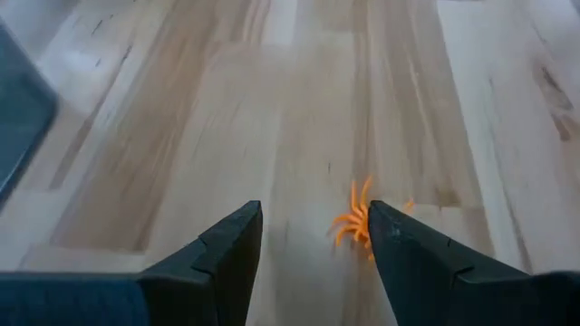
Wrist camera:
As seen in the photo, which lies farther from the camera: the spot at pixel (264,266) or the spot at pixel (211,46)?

The spot at pixel (211,46)

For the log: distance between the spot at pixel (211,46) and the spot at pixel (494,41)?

6.4 in

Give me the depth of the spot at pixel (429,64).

6.3 in

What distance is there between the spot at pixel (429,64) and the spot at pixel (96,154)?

6.8 in

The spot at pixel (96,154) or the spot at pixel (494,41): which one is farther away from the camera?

The spot at pixel (494,41)

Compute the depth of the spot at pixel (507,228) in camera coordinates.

4.6 in

